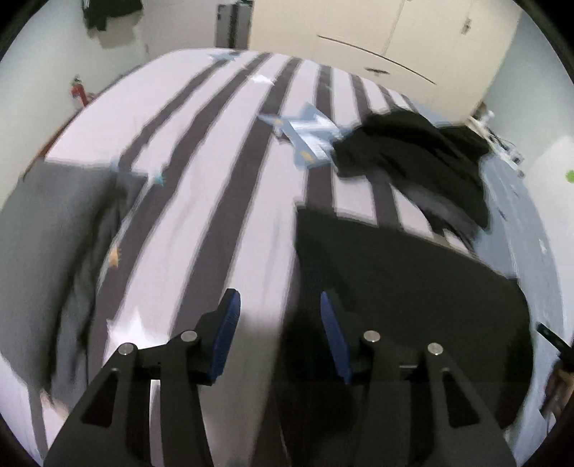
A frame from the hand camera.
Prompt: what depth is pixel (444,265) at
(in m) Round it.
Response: 0.25m

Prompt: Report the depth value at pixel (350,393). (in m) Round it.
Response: 0.17m

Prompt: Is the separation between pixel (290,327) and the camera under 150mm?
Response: no

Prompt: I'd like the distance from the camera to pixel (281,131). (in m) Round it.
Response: 0.34m

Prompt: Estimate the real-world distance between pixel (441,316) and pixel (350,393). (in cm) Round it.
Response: 15cm

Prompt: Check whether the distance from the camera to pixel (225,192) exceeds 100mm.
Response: yes

